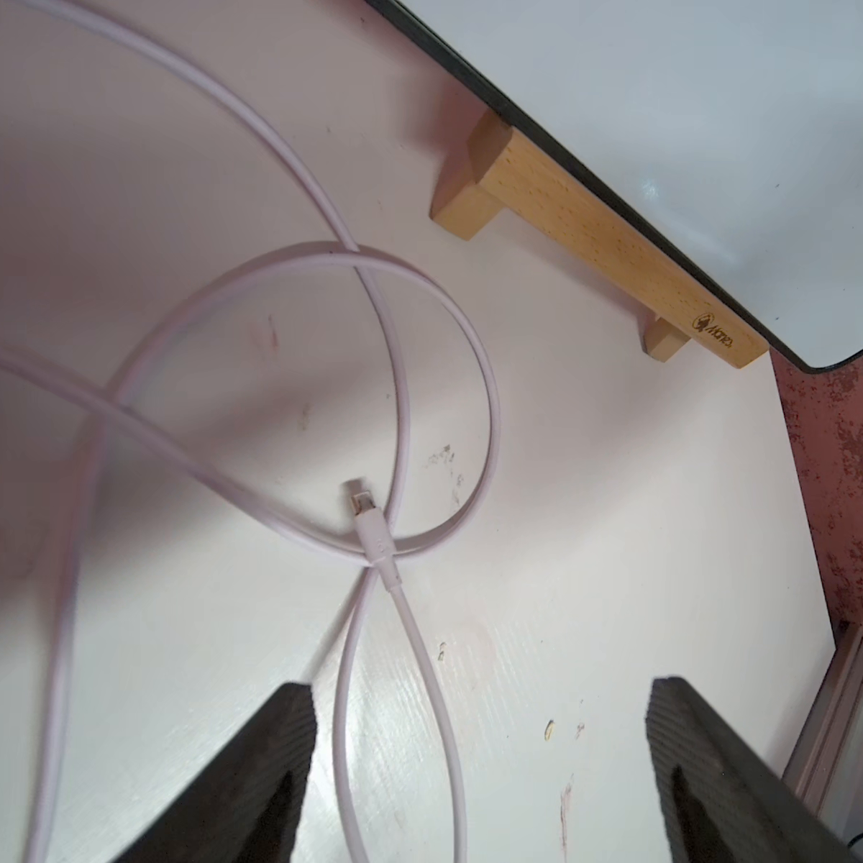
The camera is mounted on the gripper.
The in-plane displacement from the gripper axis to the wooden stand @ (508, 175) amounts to 1 cm to the right and 9 cm up.
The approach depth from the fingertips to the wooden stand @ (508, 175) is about 12 cm.
